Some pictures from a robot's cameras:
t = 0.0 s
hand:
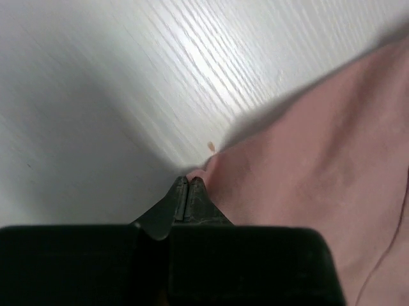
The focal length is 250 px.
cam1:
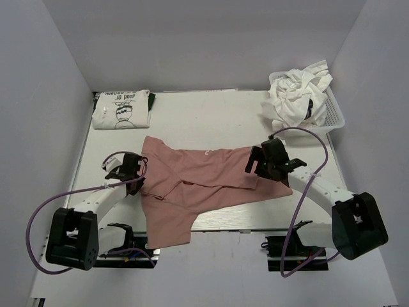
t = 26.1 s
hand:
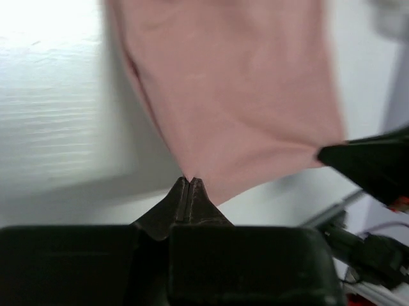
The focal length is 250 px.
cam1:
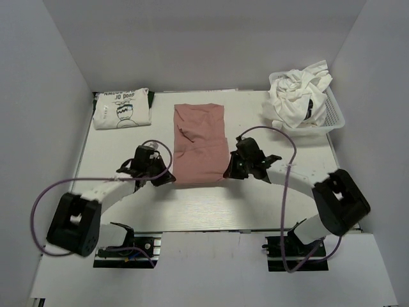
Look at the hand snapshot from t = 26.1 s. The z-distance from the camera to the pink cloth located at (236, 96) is 24.5 cm.
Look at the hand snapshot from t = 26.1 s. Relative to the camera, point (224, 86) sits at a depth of 23.5 cm.
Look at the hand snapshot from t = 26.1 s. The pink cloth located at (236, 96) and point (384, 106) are 53.9 cm apart.
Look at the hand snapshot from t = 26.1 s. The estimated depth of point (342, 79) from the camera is 41.1 cm.
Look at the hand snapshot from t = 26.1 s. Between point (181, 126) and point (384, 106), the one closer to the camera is point (181, 126).
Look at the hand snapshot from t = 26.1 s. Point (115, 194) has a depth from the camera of 20.3 cm.
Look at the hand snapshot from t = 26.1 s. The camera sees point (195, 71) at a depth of 21.4 cm.
